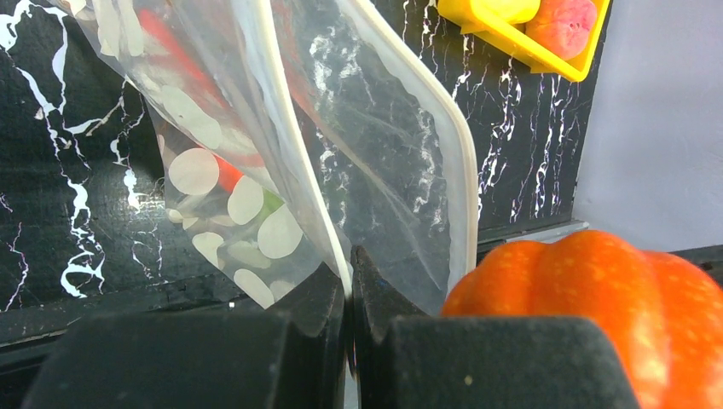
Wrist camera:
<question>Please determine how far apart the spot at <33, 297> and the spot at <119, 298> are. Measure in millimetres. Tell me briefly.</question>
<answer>The real-world distance between the spot at <33, 297> and the spot at <119, 298> is approximately 53 mm.</answer>
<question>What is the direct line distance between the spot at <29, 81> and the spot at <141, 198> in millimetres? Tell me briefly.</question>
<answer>The 3D distance between the spot at <29, 81> and the spot at <141, 198> comes to 100 mm.</answer>
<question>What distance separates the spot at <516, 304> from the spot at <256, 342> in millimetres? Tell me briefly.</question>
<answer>The straight-line distance between the spot at <516, 304> and the spot at <256, 342> is 76 mm.</answer>
